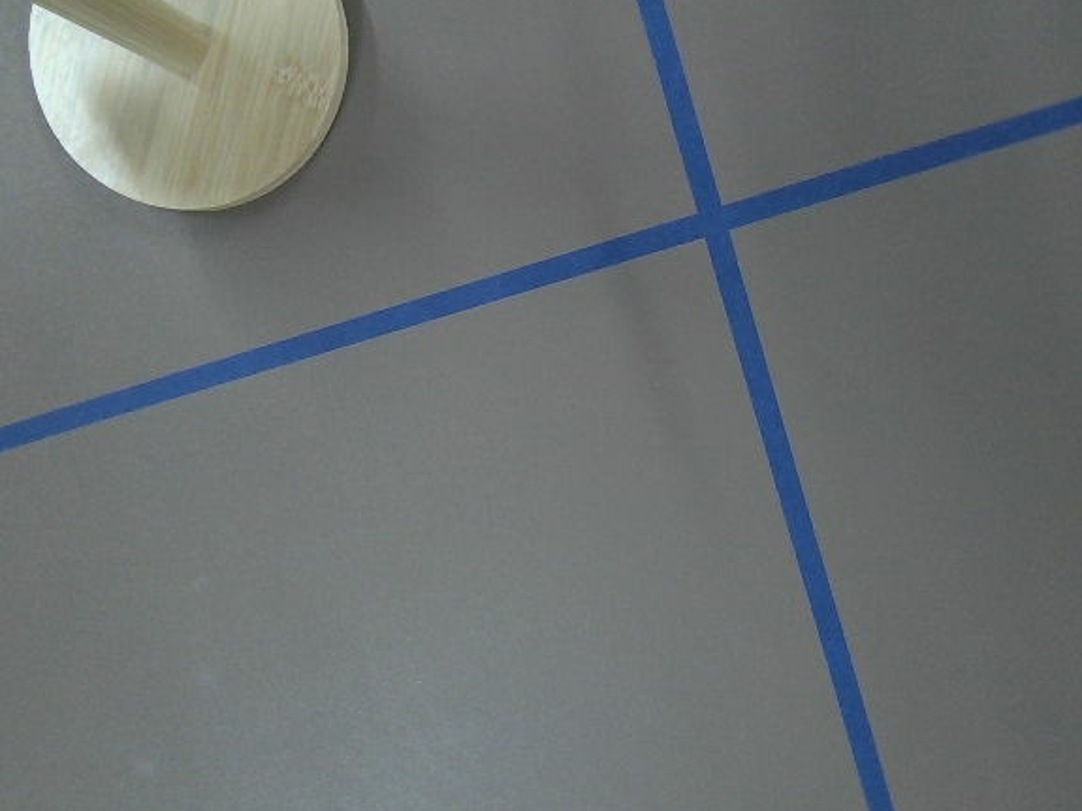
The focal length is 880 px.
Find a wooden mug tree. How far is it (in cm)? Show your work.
Location: (190, 47)
Edge pixels: (32, 70), (345, 70)
Size in the image = 345 − 32 = 313 px
Physical size ≈ 12.7 cm
Distance = focal length × physical size / size in the image = 880 × 12.7 / 313 = 35.7 cm
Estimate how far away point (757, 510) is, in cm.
36.0
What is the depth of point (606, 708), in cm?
37.1
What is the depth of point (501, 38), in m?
0.35
